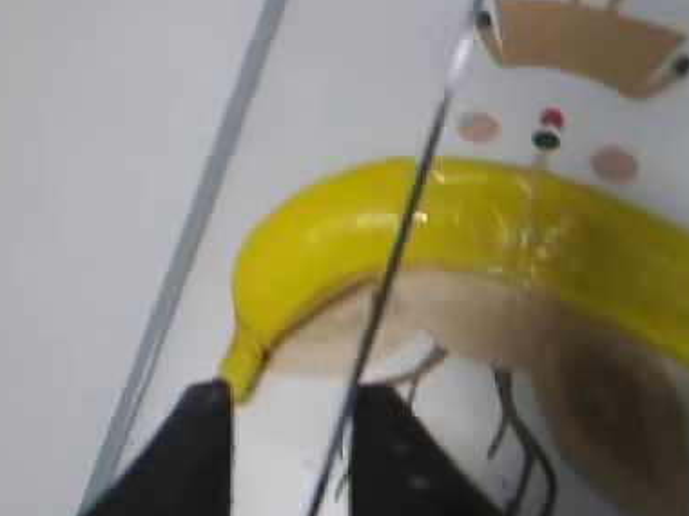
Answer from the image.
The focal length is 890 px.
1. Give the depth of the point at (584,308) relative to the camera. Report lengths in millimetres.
273 millimeters
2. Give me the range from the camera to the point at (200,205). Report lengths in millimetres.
315 millimeters
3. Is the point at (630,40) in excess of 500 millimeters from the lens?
nope
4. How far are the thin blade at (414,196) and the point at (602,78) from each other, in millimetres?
69 millimeters
